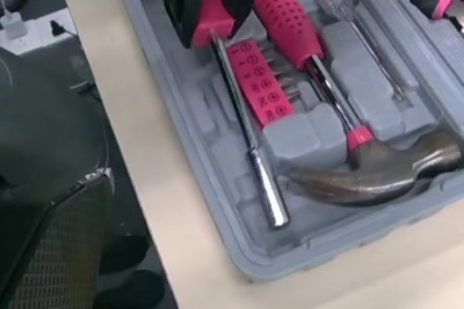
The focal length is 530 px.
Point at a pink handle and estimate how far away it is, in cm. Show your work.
Location: (288, 25)
Edge pixels: (266, 27), (301, 5)
Apparent size = sqrt((301 - 266)^2 + (27 - 5)^2) = 41 px
Real size ≈ 2.1 cm
Depth = focal length * real size / apparent size = 530 * 2.1 / 41 = 27.1 cm
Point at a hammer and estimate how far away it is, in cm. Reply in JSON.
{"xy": [384, 174], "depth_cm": 22.3}
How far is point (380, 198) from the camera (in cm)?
22.1
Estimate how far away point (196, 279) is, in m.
0.216
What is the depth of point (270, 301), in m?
0.213
